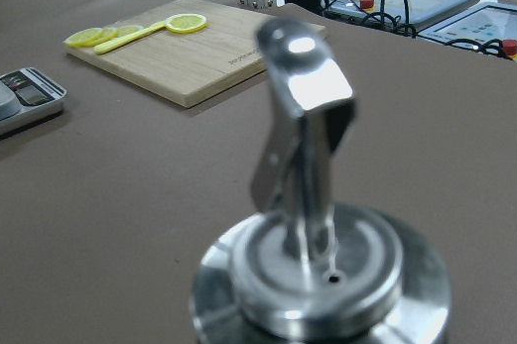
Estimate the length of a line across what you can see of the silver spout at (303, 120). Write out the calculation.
Real size ≈ 8.4 cm
Edges: (298, 258), (307, 26)
Size in pixels = √((307 - 298)² + (258 - 26)²) = 232 px
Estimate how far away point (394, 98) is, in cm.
48.2
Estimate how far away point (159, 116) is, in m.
0.512
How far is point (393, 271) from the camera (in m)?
0.172
